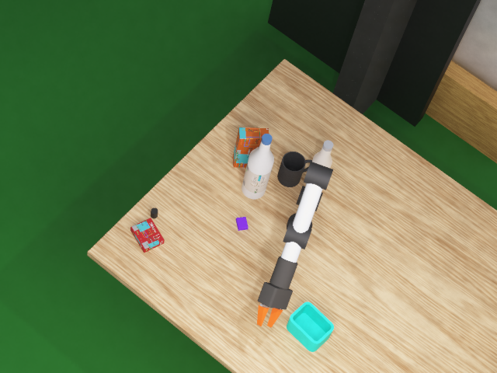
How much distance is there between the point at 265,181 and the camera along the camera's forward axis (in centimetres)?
319.9

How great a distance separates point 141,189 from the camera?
4220 millimetres

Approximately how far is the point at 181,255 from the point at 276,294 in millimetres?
452

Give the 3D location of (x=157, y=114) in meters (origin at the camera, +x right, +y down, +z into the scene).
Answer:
(-0.385, -0.303, 4.407)

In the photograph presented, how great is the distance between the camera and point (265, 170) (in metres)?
3.13

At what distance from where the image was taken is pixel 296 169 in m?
3.34

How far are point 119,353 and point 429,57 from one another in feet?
5.50

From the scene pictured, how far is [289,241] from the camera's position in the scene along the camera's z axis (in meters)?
2.81

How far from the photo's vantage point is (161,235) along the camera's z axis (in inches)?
123.85

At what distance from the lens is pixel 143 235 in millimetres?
3137

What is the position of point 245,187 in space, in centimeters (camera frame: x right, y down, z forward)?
(-0.8, 0.4, 324.3)

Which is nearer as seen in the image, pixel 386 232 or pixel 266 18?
pixel 386 232

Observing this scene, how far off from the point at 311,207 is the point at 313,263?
1.500ft

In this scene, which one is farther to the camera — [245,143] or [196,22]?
[196,22]

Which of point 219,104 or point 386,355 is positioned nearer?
point 386,355

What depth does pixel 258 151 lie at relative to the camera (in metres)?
3.09

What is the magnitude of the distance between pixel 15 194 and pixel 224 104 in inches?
37.92

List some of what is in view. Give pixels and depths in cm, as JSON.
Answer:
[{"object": "mug", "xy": [292, 169], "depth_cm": 334.5}, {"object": "bottle", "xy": [258, 169], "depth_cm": 312.1}]
